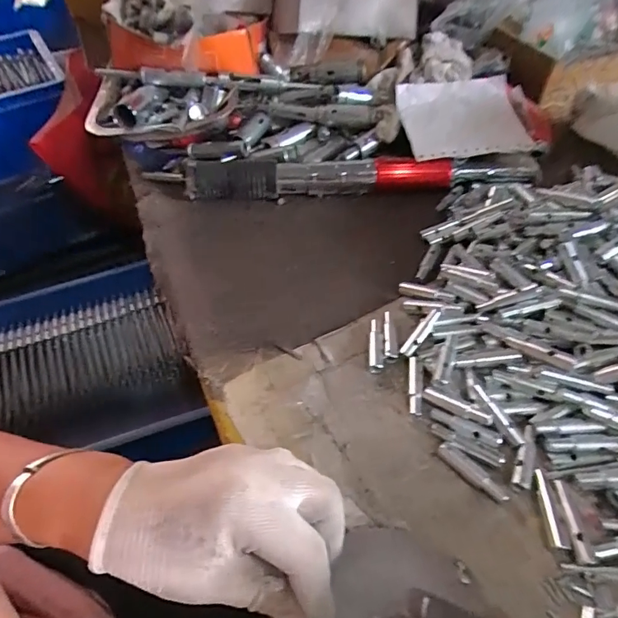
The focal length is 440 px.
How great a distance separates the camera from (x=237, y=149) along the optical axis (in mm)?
525

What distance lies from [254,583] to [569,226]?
371 mm

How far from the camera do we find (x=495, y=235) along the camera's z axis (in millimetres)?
423

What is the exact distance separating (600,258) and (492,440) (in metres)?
0.181

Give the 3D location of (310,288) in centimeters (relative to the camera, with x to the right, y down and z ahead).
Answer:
(0.2, -2.7, 57.1)

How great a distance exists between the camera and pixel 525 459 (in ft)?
1.005

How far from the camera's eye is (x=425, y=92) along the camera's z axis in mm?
531

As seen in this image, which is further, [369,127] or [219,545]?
[369,127]

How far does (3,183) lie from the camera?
2.607 ft

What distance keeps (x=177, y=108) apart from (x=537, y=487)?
1.792ft

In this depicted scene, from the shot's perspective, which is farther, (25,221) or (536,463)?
(25,221)

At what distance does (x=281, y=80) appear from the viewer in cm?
56.6

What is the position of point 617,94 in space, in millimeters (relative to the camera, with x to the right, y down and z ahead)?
(320, -223, 455)

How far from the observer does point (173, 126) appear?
0.534 m

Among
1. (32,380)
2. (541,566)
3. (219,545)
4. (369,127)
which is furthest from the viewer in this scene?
(32,380)

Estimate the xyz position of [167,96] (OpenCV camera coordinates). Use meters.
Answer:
(-0.185, -0.279, 0.572)

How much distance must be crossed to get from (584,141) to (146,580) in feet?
2.016

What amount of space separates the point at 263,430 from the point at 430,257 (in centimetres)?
23.9

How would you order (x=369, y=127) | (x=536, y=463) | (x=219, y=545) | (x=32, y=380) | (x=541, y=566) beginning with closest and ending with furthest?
1. (x=219, y=545)
2. (x=541, y=566)
3. (x=536, y=463)
4. (x=369, y=127)
5. (x=32, y=380)

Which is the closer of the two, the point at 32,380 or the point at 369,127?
the point at 369,127

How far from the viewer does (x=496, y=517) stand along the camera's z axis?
0.970ft

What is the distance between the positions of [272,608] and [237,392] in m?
0.153

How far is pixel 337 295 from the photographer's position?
58.4 cm
